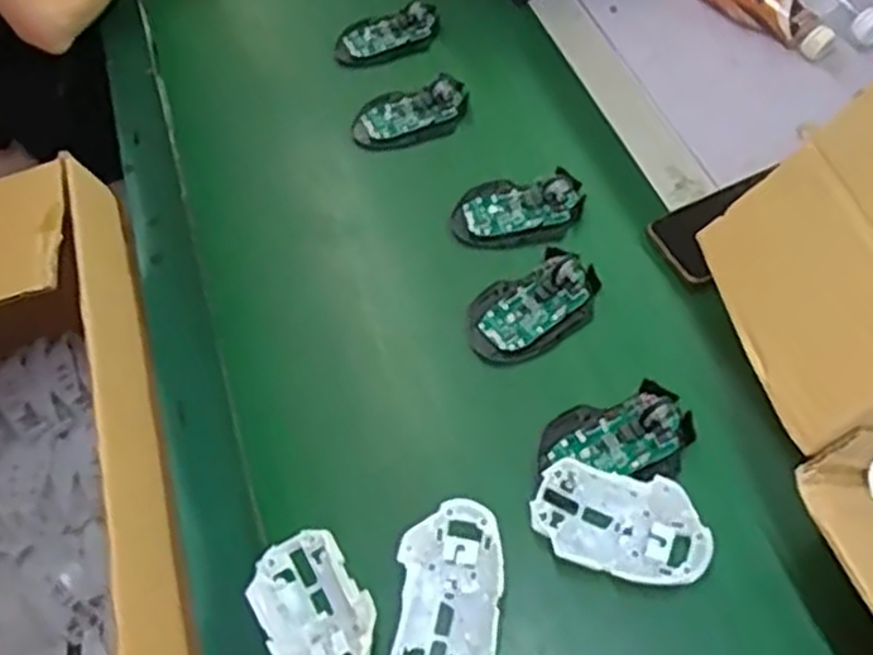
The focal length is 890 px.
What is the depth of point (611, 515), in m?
0.577
